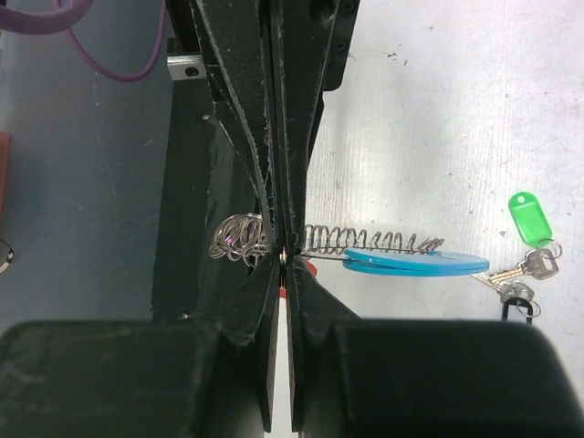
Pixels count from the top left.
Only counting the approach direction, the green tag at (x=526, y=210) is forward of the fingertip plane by 12.2 centimetres.
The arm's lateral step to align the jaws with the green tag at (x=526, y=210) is 20.8 centimetres to the right.
